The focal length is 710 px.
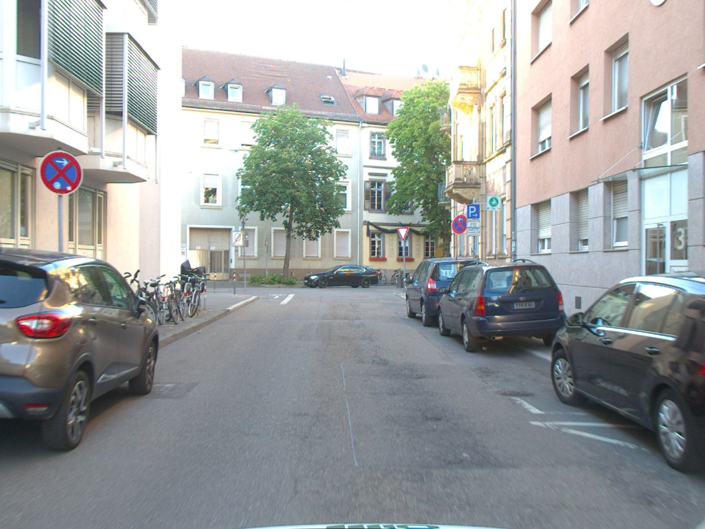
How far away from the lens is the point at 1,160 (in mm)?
12636

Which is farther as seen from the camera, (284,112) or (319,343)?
(284,112)

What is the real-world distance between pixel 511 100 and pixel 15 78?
1637cm

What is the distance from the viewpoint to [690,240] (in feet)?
38.9

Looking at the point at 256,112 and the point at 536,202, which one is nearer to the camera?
the point at 536,202

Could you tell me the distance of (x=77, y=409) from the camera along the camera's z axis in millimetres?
5902

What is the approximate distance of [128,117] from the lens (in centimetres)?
1623

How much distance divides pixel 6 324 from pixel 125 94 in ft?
37.2

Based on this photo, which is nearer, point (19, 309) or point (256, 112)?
point (19, 309)

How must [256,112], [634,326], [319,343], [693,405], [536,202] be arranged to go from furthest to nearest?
[256,112], [536,202], [319,343], [634,326], [693,405]

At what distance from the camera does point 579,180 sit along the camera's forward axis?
1716cm

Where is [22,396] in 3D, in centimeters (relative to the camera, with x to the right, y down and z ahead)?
(-251, 96, 540)

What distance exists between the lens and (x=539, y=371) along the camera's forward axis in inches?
417

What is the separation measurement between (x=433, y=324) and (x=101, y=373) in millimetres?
11957

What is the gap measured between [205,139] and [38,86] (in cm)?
4018

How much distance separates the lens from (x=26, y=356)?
17.2ft

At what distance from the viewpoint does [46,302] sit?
18.7 ft

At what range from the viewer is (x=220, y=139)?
51.5 m

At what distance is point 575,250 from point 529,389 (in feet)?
30.4

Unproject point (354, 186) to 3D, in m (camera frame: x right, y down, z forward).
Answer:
(0.20, -5.80, 55.78)

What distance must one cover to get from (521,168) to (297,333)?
10523mm

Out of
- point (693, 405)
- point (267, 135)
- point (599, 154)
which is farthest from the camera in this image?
point (267, 135)

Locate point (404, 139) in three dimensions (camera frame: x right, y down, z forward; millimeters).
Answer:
(3630, -8310, 49465)
